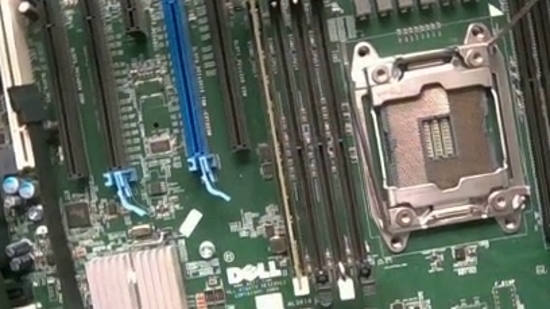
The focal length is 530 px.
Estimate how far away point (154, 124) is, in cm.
26.5
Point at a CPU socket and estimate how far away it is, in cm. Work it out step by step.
Location: (438, 146)
Edge pixels: (424, 53), (452, 222)
Size in the image = √((452 − 424)² + (222 − 53)²) = 171 px
Physical size ≈ 8.3 cm
Depth = focal length × physical size / size in the image = 530 × 8.3 / 171 = 25.7 cm
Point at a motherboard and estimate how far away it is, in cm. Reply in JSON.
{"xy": [297, 128], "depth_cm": 25.9}
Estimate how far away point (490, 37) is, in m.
0.256
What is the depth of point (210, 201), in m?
0.265
